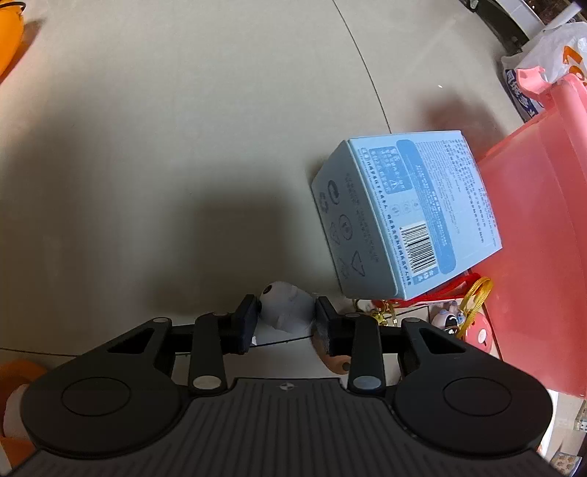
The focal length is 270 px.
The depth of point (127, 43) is 18.4 cm.
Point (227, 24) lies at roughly 20.8 cm from the camera.
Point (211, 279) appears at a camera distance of 16.7 cm.
